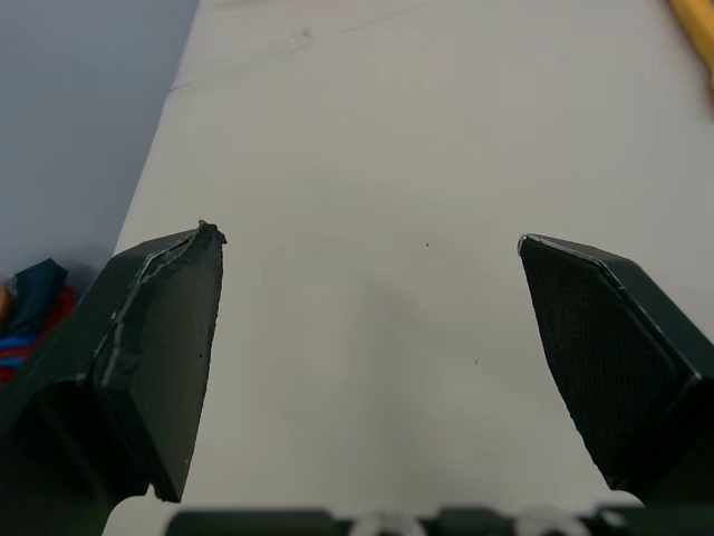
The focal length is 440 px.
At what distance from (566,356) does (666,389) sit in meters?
0.024

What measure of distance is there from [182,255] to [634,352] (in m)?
0.073

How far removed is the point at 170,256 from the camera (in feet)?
0.237

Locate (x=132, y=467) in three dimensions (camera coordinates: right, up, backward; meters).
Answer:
(-0.032, -0.028, -0.061)

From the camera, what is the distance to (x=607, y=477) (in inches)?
2.73

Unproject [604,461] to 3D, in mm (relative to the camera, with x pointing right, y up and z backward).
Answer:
(40, -31, -70)

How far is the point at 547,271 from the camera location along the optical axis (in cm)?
8.9

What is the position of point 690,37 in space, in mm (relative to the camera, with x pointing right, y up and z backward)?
(191, 132, -249)

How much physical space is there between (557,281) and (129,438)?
7.7 centimetres

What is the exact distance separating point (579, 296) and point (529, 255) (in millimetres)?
23

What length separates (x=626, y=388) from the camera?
2.54 inches

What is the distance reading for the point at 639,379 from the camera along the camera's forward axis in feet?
0.204

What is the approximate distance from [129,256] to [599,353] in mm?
78

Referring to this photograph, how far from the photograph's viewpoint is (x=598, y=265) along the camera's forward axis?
7.2cm

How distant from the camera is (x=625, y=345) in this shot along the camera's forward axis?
6.5 centimetres

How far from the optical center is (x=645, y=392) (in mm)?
61

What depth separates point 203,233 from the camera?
9.0 cm
